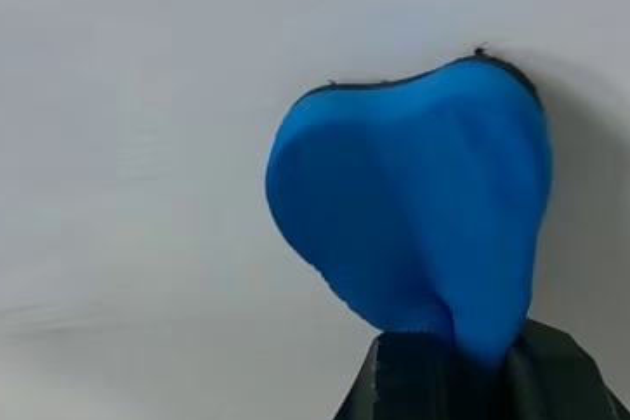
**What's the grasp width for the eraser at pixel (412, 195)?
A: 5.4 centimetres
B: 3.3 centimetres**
B

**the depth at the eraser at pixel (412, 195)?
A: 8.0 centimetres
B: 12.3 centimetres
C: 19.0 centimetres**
A

